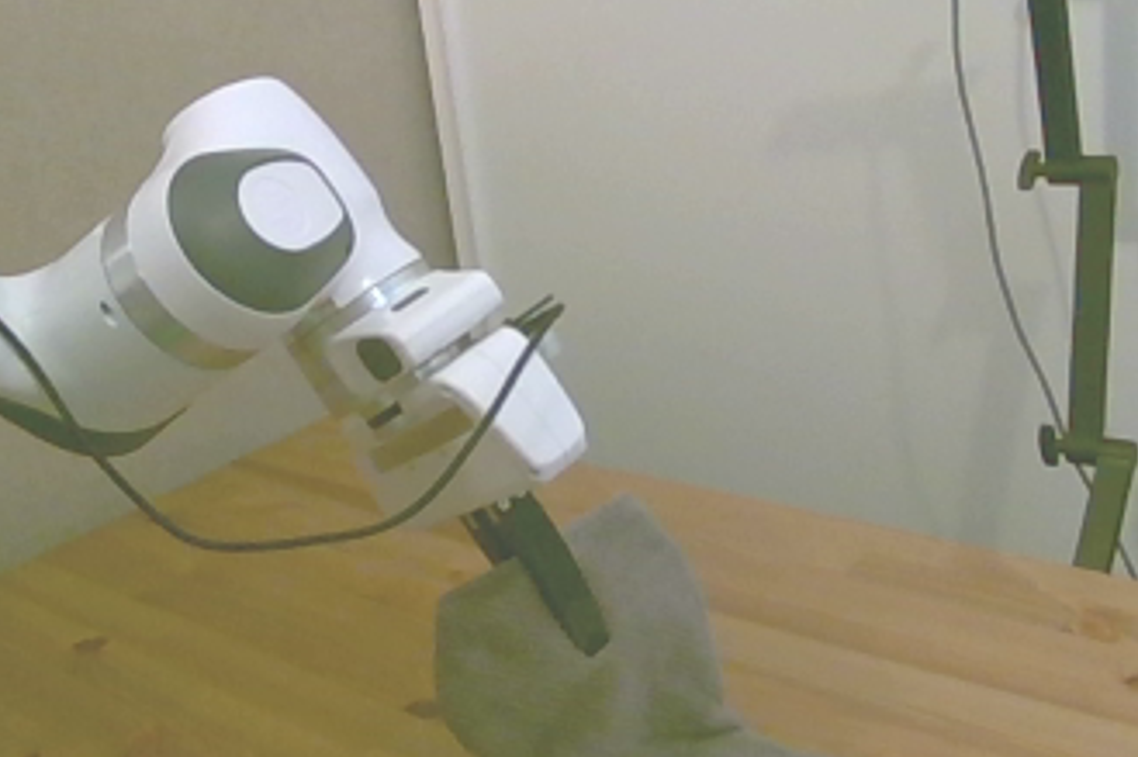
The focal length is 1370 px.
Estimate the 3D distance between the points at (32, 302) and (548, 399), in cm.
24.9
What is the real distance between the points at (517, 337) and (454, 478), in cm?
9.7
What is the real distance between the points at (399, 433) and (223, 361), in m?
0.13
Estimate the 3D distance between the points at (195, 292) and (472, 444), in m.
0.16
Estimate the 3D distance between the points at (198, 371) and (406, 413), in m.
0.11
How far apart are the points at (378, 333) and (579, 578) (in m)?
0.18
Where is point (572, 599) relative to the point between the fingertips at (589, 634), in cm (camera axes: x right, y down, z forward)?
-0.9, -2.1, -1.0
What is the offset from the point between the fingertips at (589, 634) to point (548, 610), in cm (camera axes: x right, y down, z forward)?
-2.2, -1.4, -0.5
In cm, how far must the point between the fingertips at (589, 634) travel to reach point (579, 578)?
3.2
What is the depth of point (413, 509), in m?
0.77
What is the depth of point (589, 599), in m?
0.73
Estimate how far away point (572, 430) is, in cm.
65.2
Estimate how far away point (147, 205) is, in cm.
61.4
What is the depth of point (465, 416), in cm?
67.3
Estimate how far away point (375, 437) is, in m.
0.76
